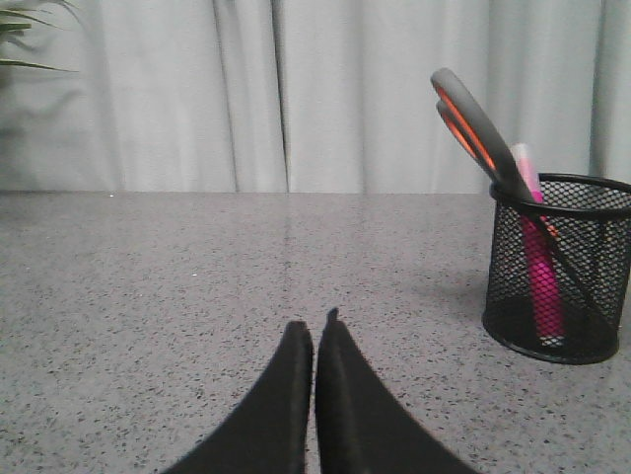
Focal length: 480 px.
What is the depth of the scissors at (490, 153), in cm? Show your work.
Real size ≈ 9.1 cm
Edges: (433, 75), (527, 202)
Size in pixels = √((527 - 433)² + (202 - 75)²) = 158 px
Depth = focal length × real size / size in pixels = 480 × 9.1 / 158 = 27.6 cm
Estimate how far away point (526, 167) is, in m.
0.32
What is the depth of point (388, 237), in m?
0.50
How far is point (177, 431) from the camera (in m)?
0.25
